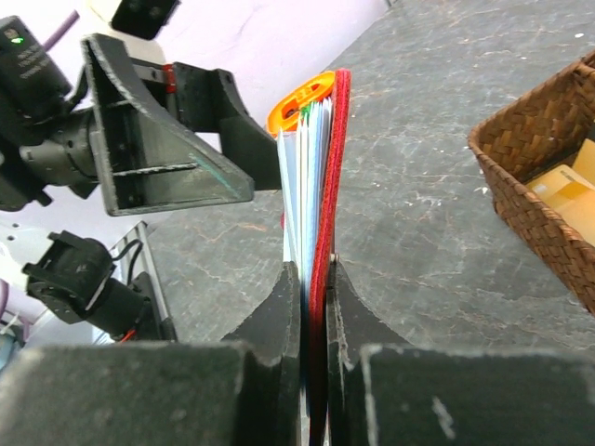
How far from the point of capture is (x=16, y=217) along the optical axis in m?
0.73

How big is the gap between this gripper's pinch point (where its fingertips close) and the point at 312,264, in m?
0.04

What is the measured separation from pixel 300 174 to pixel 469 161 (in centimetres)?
32.6

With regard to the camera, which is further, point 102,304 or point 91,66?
point 102,304

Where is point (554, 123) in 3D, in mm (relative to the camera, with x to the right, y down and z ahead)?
(199, -77, 297)

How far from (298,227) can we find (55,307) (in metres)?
0.48

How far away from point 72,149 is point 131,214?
3.92 inches

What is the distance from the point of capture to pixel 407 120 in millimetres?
500

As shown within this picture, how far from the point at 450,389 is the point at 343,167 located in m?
0.49

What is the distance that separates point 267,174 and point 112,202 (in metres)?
0.12

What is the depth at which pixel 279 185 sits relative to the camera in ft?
1.04

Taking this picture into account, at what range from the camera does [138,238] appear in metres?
0.78

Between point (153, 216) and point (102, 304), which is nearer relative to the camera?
point (102, 304)

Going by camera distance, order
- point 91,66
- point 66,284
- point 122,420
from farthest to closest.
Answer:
point 66,284
point 91,66
point 122,420

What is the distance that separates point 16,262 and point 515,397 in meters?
0.53

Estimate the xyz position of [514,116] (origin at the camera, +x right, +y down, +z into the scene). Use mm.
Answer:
(162, -79, 289)

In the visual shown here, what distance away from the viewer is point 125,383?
3.3cm

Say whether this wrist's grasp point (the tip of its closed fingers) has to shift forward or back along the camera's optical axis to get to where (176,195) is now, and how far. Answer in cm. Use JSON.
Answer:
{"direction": "forward", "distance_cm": 8.6}

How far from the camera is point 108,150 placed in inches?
8.94

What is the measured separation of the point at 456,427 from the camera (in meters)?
0.03

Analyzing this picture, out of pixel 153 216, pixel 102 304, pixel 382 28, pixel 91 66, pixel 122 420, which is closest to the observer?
pixel 122 420

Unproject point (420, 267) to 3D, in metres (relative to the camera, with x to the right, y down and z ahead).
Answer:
(0.106, 0.038, 0.340)

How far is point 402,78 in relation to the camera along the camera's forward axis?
1.899 feet

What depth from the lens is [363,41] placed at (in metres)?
0.77

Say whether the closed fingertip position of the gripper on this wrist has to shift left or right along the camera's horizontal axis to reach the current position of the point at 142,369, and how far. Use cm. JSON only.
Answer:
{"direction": "left", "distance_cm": 2.0}

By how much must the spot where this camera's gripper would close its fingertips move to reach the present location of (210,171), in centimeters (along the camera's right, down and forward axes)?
(-5.5, -4.6, 7.5)

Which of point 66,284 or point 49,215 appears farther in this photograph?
point 49,215
